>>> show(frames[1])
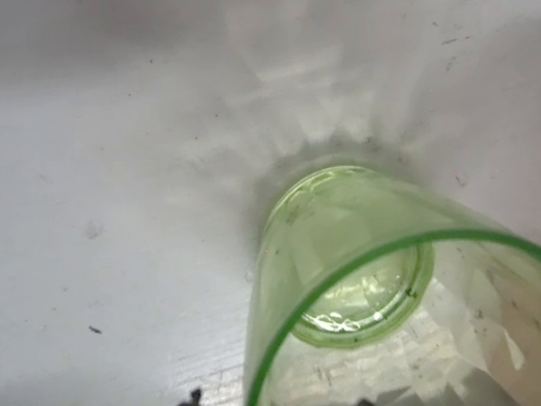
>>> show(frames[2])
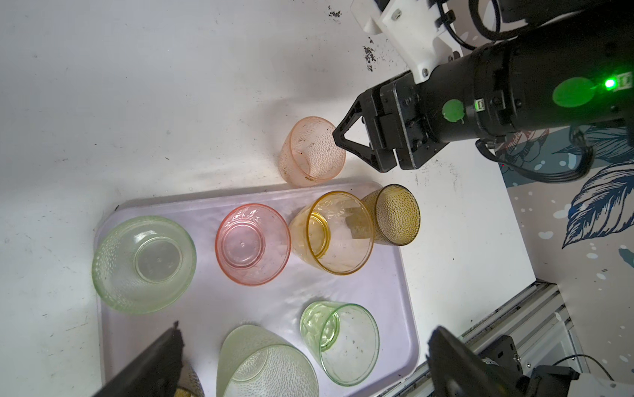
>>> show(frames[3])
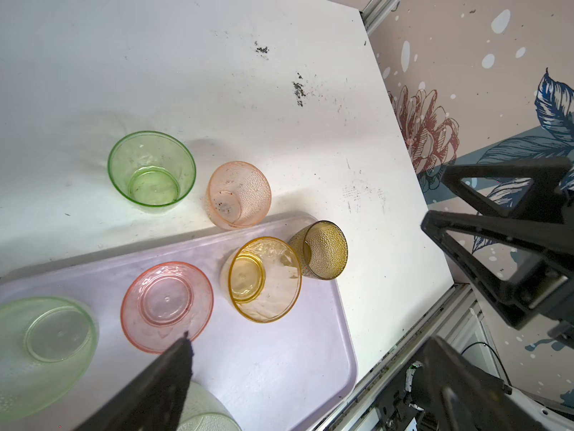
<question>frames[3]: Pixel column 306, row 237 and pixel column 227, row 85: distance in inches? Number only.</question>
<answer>10.3</answer>
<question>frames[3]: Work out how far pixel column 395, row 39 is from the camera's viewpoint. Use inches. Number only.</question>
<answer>23.9</answer>
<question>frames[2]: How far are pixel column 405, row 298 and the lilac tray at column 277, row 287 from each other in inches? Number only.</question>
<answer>8.1</answer>
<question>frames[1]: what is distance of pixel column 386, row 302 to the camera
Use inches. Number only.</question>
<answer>7.1</answer>
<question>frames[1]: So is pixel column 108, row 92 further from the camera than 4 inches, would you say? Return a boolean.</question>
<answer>True</answer>
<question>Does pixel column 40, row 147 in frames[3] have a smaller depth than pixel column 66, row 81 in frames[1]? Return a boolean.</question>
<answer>False</answer>
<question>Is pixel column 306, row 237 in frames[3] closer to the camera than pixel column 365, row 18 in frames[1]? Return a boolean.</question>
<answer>False</answer>
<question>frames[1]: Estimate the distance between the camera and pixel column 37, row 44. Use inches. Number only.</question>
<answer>5.8</answer>
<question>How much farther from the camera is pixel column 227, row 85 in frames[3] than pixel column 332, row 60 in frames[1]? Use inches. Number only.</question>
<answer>9.2</answer>
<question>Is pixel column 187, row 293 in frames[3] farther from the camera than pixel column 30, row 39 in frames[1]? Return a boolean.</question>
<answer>True</answer>
